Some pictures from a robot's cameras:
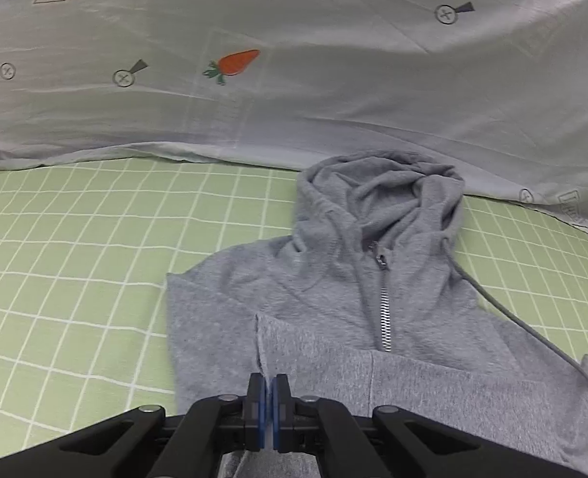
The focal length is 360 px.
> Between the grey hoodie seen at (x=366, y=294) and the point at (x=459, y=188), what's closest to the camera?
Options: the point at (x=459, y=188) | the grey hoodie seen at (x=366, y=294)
the grey hoodie seen at (x=366, y=294)
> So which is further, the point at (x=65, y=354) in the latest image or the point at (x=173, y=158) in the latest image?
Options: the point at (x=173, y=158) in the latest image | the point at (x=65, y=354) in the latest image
the point at (x=173, y=158) in the latest image
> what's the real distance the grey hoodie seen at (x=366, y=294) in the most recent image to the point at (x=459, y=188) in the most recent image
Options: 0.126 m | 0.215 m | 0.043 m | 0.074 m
0.215 m
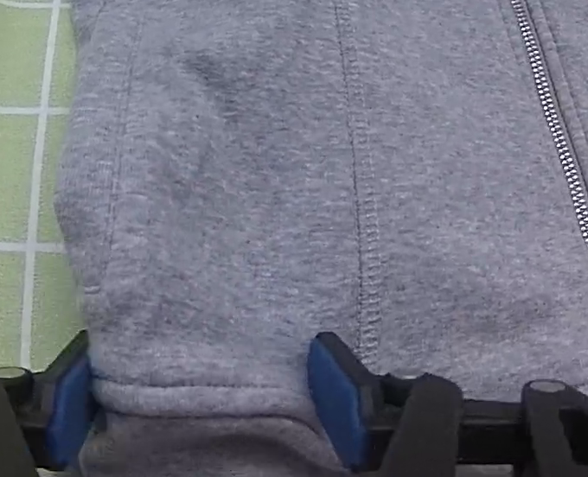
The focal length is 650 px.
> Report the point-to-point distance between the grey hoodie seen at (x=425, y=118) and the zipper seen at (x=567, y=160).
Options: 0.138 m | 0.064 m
0.064 m
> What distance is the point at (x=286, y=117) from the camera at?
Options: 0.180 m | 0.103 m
0.180 m
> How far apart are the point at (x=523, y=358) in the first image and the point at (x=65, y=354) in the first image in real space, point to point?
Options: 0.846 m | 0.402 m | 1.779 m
0.402 m
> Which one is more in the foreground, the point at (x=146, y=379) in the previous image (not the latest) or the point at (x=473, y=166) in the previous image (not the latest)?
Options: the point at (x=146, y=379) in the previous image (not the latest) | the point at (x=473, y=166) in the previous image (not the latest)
the point at (x=146, y=379) in the previous image (not the latest)
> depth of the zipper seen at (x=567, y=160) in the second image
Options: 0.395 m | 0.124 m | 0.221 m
0.221 m
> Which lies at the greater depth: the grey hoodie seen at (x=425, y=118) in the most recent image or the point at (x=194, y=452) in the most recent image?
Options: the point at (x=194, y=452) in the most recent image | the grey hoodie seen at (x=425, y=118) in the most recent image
the grey hoodie seen at (x=425, y=118) in the most recent image
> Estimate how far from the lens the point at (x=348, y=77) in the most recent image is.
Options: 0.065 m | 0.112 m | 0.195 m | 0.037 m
0.195 m
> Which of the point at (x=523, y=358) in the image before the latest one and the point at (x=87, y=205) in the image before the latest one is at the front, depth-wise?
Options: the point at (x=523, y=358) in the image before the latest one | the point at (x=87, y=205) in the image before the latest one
the point at (x=523, y=358) in the image before the latest one
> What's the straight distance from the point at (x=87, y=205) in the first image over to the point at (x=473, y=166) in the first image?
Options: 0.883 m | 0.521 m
0.521 m
